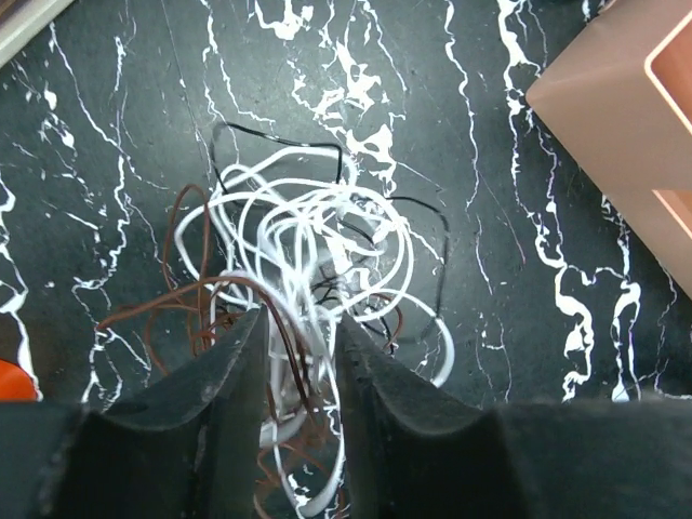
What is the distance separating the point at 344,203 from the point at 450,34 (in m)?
0.116

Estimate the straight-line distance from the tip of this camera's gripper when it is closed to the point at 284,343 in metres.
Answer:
0.136

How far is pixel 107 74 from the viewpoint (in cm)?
24.0

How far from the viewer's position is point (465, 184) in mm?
298

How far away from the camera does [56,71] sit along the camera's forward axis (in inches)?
9.19

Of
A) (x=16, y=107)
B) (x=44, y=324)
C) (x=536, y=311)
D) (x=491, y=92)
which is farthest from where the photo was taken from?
(x=536, y=311)

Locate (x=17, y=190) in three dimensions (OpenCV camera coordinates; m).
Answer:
(-0.179, -0.038, 0.239)

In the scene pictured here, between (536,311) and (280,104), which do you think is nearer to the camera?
(280,104)

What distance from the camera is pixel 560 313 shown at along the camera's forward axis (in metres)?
0.331

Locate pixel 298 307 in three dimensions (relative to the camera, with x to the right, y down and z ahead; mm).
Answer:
(-29, 29, 286)

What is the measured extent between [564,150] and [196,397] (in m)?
0.299

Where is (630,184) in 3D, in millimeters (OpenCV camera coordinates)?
(168, -44, 290)

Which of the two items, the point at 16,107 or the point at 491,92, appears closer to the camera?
the point at 16,107

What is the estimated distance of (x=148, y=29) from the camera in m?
0.240

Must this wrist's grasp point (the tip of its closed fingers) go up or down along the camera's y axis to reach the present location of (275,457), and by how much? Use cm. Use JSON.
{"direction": "down", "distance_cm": 11.1}

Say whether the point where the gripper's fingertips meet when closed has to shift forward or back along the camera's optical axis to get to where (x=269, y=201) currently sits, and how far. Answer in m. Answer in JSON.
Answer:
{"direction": "forward", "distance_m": 0.123}

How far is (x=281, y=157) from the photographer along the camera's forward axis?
269 millimetres

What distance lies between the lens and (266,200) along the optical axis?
271mm

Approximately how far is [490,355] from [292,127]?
0.199 meters

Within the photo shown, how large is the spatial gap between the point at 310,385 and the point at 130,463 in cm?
26.2

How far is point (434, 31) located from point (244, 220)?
0.508ft

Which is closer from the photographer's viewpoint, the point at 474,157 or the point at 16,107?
the point at 16,107

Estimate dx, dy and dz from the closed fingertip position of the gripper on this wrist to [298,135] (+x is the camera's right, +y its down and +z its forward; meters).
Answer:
(-0.012, -0.090, 0.120)

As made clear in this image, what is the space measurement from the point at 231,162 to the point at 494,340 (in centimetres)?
20.7

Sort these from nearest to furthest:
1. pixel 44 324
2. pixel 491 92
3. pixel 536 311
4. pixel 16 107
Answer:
pixel 16 107 → pixel 44 324 → pixel 491 92 → pixel 536 311

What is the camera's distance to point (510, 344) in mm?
327

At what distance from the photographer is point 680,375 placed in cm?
36.5
